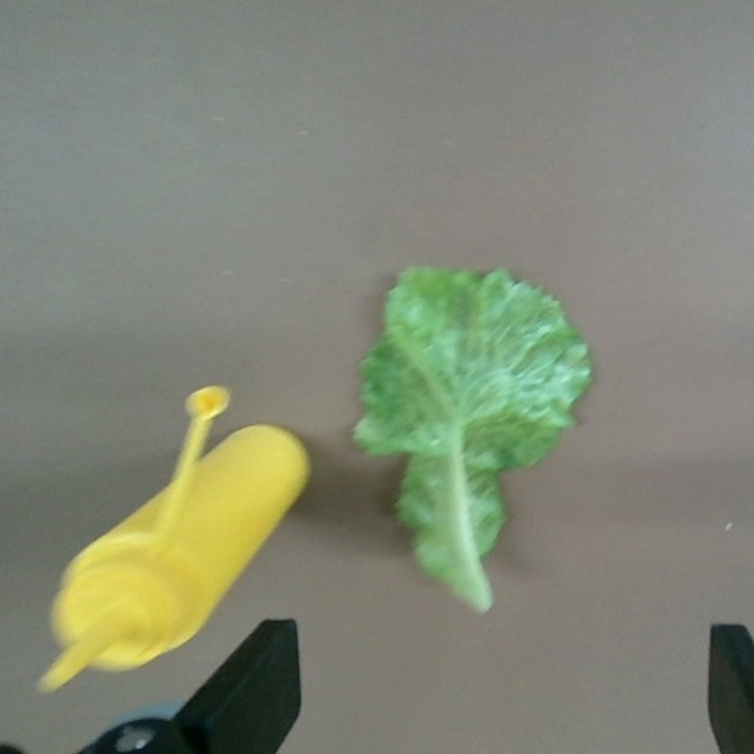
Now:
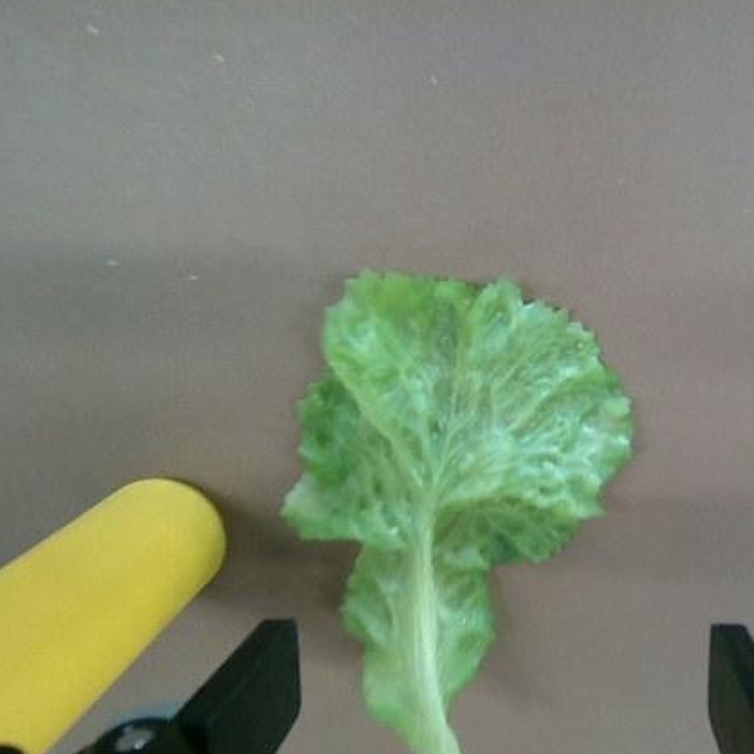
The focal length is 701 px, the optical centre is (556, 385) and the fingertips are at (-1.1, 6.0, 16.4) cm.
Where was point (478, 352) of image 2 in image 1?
[485, 318]
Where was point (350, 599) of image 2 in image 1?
[404, 496]
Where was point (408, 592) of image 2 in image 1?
[448, 483]
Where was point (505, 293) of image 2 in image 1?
[502, 277]
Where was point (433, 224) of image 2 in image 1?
[450, 236]
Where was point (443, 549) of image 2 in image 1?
[468, 454]
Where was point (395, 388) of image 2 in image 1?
[432, 344]
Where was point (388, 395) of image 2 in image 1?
[428, 349]
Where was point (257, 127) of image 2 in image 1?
[330, 177]
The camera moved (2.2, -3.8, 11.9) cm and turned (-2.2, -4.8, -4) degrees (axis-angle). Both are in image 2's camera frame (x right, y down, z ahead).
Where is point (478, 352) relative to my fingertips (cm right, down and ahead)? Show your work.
Match in image 1: (485, 318)
Lens distortion: small
Corrected for the turn = (485, 318) rotated by (2.2, 4.8, 4) degrees = (550, 288)
Shift in x = 550 − 478 = 72 px
Pixels from centre = 550 − 556 = -6 px
Depth = (focal length × move right − pixels from centre × move ahead) / shift = (701 × 2.2 − (-6) × 11.9) / 72 = (1542.2 − (-71.4)) / 72 = 1613.6 / 72 = 22.4 cm
Right of the camera = (x − centre x) × depth / focal length = (478 − 556) × 22.4 / 701 = -2.5 cm
Down from the camera = (y − centre y) × depth / focal length = (352 − 385) × 22.4 / 701 = -1.1 cm
Offset = (right, down, depth) − fingertips = (-2.5, -1.1, 22.4) − (-1.1, 6.0, 16.4) = (-1.4, -7.1, 6.0) cm
Is that point where the fingertips would close? no
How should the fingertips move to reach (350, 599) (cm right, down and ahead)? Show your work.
Match in image 1: (404, 496)
Lens distortion: small
Corrected for the turn = (404, 496) rotated by (2.2, 4.8, 4) degrees = (459, 459)
Shift in y = 459 − 599 = -140 px
Pixels from centre = 459 − 385 = 74 px
Depth = (focal length × move down − pixels from centre × move ahead) / shift = (701 × (-3.8) − 74 × 11.9) / (-140) = (-2663.8 − 880.6) / (-140) = -3544.4 / (-140) = 25.3 cm
Right of the camera = (x − centre x) × depth / focal length = (350 − 556) × 25.3 / 701 = -7.4 cm
Down from the camera = (y − centre y) × depth / focal length = (599 − 385) × 25.3 / 701 = 7.7 cm
Offset = (right, down, depth) − fingertips = (-7.4, 7.7, 25.3) − (-1.1, 6.0, 16.4) = (-6.3, 1.7, 8.9) cm
Is that point where the fingertips would close? no
